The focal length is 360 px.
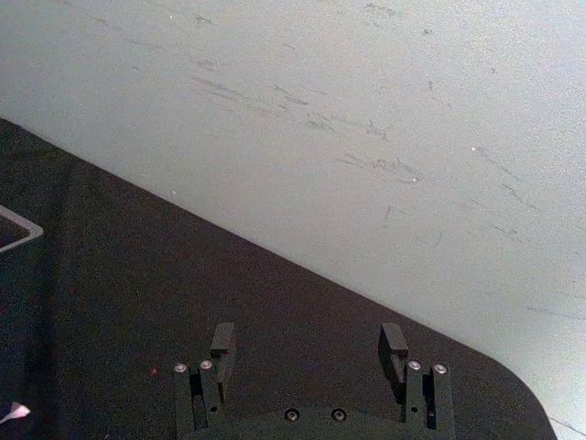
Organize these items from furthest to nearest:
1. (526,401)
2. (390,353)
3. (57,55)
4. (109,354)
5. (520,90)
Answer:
(57,55) → (526,401) → (520,90) → (109,354) → (390,353)

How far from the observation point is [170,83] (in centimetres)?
42.1

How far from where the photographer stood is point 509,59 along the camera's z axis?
321mm

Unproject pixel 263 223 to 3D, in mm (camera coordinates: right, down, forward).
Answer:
(-34, 4, 451)

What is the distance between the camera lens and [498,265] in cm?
39.1

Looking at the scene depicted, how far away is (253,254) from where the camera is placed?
0.428 m

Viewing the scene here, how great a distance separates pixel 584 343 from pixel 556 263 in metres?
0.106

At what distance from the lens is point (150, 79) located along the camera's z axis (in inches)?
16.75

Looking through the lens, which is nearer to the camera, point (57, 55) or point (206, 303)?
point (206, 303)

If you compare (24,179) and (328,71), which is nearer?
(328,71)

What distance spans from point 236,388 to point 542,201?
338mm

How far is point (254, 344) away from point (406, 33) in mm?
318

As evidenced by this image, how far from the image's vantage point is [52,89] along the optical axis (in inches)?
18.44

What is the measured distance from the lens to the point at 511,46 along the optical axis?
1.041ft

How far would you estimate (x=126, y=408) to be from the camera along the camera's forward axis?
0.237m

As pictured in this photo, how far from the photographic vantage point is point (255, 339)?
0.323m

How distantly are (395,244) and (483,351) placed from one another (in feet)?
0.579

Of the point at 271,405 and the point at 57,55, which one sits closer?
the point at 271,405

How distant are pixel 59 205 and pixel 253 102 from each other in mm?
235

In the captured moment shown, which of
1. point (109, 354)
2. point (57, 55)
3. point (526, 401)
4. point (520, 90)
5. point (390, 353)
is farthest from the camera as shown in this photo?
point (57, 55)

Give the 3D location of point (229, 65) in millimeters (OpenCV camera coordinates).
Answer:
(-67, -170, 394)

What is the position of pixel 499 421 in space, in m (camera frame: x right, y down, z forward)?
(0.202, 0.195, 0.346)

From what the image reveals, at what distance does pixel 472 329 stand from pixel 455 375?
0.249 ft
